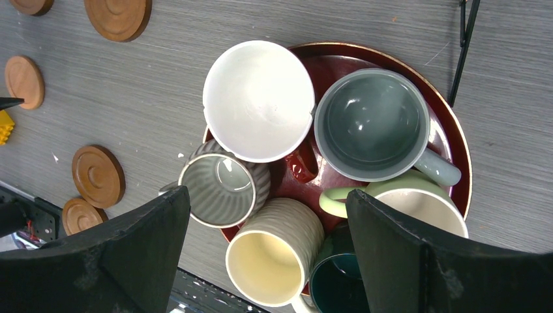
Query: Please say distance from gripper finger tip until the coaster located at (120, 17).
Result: approx 37.5 centimeters
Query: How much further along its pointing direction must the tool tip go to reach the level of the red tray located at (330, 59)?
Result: Something like 19.3 centimeters.
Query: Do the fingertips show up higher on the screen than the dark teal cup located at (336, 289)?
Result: Yes.
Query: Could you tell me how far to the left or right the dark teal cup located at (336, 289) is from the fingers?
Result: Roughly 7.5 centimeters right.
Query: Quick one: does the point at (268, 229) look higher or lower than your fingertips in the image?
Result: In the image, the point at (268, 229) appears lower than the fingertips.
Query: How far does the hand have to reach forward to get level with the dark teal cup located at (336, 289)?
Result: That'd be 0.9 centimeters.
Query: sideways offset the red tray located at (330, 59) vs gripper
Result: For the red tray located at (330, 59): 6.5 centimeters right.
